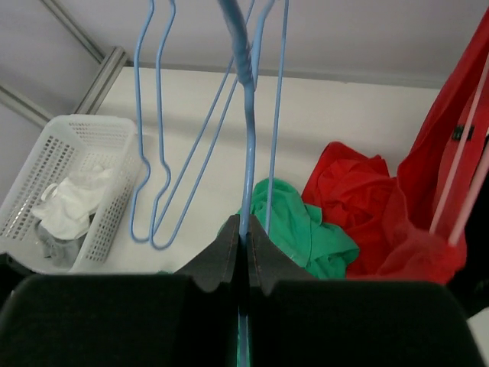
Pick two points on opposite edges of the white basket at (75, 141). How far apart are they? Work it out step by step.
Real span ≈ 25.4 cm
Edges: (20, 171), (123, 211)
Span in pixels = √((123 − 20)² + (211 − 171)²) = 110 px
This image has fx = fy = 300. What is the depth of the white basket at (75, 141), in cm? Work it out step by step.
Depth = focal length × real span / span in pixels = 300 × 25.4 / 110 = 69.3 cm
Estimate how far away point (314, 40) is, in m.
0.624
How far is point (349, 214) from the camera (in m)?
0.486
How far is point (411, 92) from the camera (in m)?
0.604
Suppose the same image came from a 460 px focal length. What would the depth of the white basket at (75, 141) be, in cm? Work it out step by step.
Depth = focal length × real span / span in pixels = 460 × 25.4 / 110 = 106.2 cm
